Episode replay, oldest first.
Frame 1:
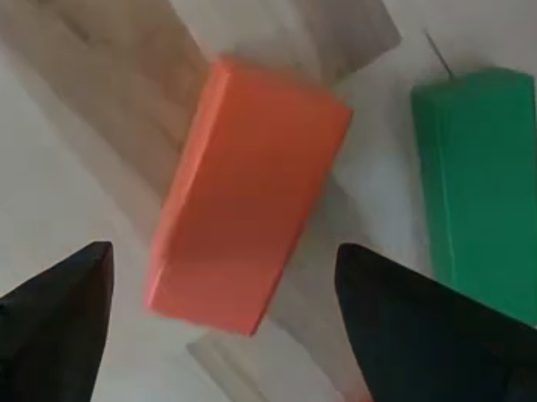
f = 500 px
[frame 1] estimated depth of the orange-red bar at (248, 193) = 113 mm
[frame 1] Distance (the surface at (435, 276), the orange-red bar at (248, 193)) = 79 mm
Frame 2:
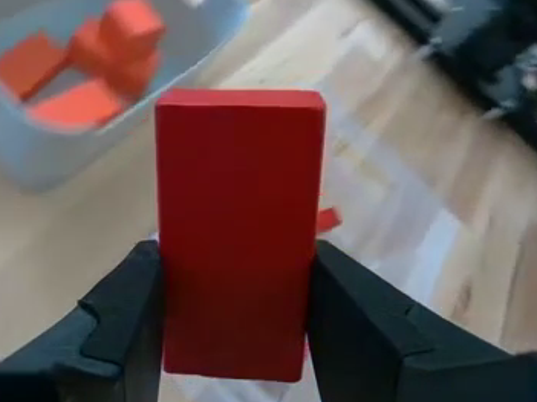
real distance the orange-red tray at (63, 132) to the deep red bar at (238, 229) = 170 mm
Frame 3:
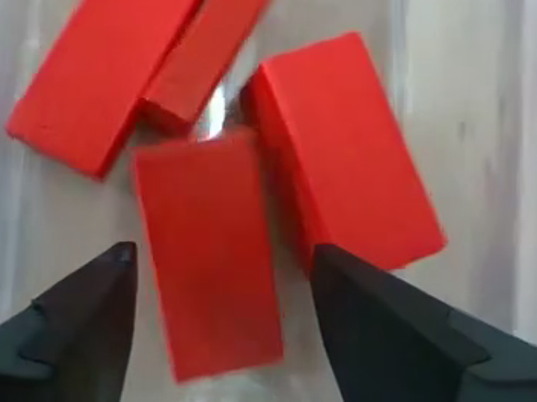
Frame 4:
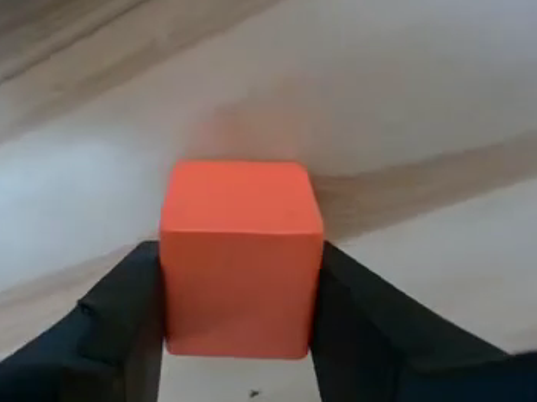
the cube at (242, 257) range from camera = 90 mm
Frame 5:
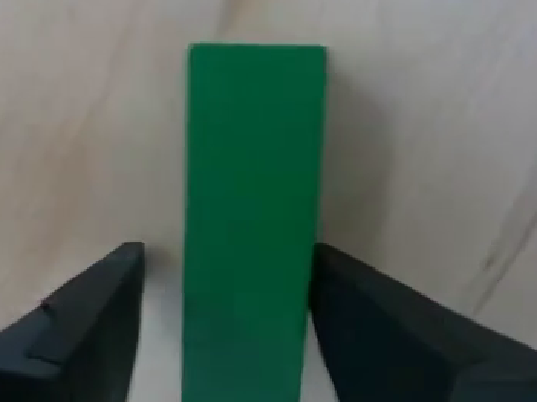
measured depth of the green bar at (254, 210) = 89 mm
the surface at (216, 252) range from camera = 91 mm
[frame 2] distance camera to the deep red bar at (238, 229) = 95 mm
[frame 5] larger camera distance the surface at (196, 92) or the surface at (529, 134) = the surface at (529, 134)
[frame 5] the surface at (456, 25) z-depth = 106 mm
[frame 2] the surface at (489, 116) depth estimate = 633 mm
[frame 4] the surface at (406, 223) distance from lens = 125 mm
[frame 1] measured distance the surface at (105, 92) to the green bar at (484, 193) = 103 mm
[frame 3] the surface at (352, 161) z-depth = 127 mm
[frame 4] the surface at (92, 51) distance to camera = 102 mm
